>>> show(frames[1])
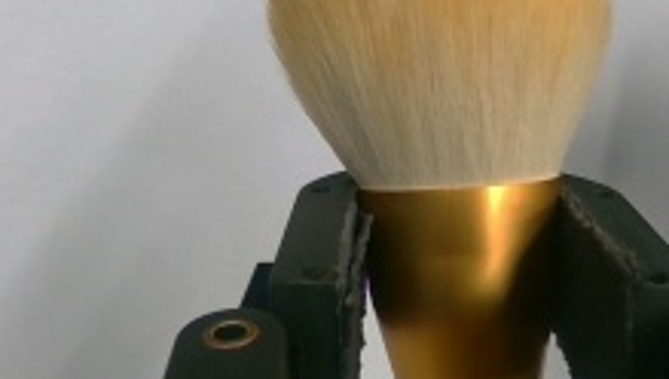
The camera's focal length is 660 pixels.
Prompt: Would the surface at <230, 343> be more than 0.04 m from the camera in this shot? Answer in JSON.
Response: {"estimate": true}

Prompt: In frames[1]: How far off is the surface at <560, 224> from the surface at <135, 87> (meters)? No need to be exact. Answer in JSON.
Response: {"estimate_m": 0.21}

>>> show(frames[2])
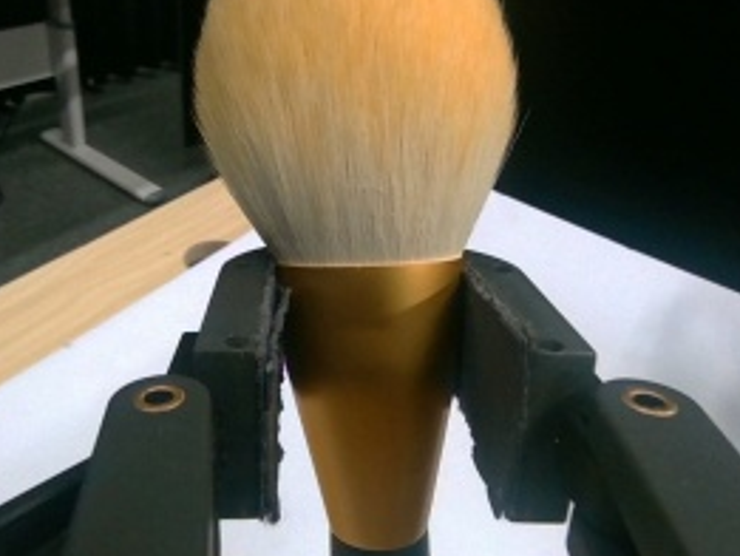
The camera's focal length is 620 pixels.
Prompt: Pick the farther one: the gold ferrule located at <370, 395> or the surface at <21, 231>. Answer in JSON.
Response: {"estimate": "surface at <21, 231>"}

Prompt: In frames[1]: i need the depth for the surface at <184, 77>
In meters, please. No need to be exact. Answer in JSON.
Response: {"estimate_m": 0.26}

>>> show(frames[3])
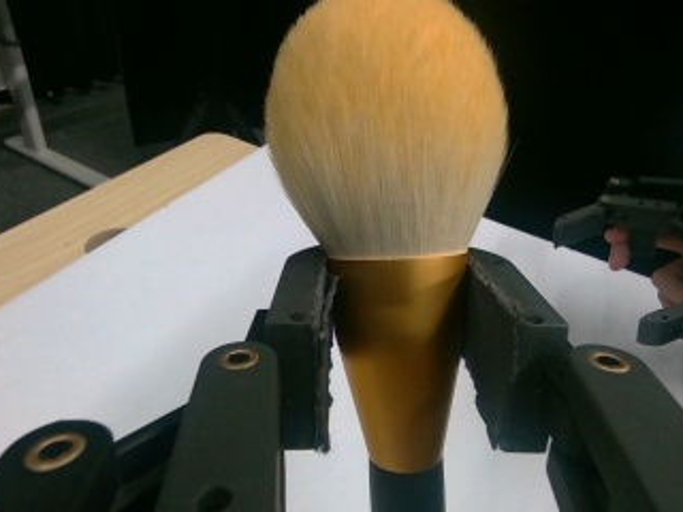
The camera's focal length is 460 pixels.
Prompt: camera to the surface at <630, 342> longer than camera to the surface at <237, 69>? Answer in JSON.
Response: {"estimate": false}

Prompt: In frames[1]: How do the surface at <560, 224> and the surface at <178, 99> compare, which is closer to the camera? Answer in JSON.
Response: {"estimate": "surface at <560, 224>"}

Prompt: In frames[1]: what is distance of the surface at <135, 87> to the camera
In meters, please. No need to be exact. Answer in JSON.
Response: {"estimate_m": 0.26}

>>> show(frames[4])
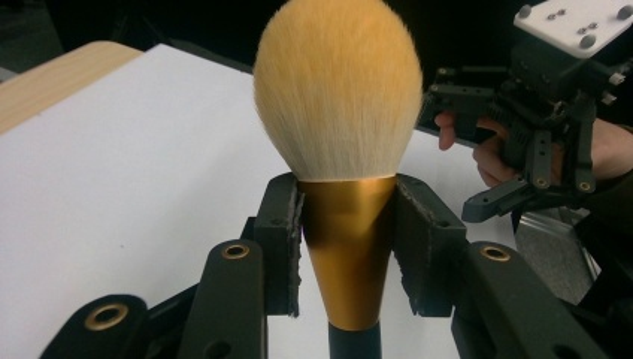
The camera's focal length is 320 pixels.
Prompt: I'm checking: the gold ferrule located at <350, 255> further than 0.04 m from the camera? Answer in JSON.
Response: {"estimate": true}

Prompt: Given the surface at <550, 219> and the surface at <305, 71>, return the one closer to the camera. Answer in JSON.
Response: {"estimate": "surface at <305, 71>"}

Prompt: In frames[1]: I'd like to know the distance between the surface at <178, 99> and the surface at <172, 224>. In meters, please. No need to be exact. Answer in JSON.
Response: {"estimate_m": 0.05}

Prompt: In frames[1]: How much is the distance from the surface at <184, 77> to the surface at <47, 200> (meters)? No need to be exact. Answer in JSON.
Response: {"estimate_m": 0.07}

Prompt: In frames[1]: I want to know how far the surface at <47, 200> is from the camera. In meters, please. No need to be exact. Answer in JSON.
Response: {"estimate_m": 0.23}

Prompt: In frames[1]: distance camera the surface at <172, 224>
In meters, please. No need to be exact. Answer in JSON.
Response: {"estimate_m": 0.23}

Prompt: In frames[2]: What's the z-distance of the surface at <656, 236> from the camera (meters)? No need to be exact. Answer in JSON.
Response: {"estimate_m": 0.73}

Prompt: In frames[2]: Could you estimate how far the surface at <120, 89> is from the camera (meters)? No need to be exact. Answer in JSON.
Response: {"estimate_m": 2.17}

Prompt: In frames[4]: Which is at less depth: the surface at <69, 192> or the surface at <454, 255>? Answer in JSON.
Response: {"estimate": "surface at <454, 255>"}

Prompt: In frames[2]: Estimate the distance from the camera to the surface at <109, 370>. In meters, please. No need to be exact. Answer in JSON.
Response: {"estimate_m": 0.35}

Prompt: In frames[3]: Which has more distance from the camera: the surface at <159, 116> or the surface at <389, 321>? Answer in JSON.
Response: {"estimate": "surface at <159, 116>"}

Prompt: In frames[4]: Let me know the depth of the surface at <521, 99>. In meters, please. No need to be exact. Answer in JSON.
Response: {"estimate_m": 0.23}

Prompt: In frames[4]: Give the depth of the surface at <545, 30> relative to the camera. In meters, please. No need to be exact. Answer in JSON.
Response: {"estimate_m": 0.20}

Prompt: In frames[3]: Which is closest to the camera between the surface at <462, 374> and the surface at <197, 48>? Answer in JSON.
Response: {"estimate": "surface at <462, 374>"}

